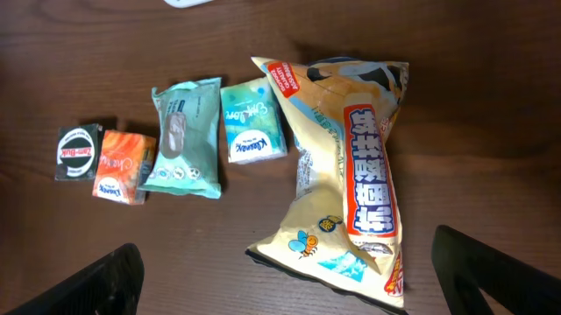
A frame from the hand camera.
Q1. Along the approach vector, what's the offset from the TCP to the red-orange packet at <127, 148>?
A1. 19.6 cm

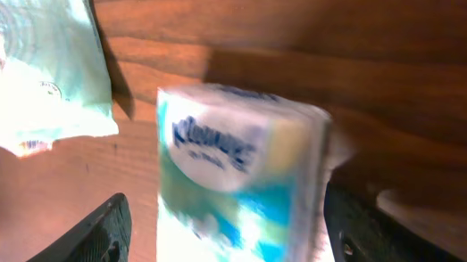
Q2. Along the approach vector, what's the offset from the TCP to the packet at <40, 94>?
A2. 5.1 cm

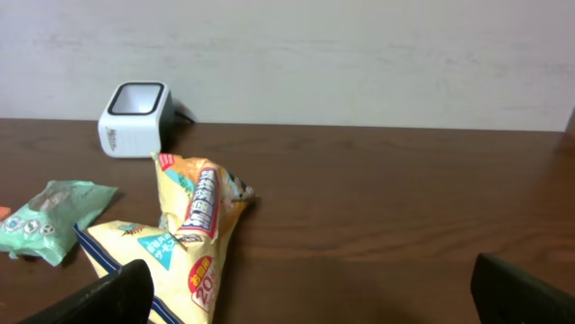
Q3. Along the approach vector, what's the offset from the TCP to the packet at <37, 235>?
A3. 16.4 cm

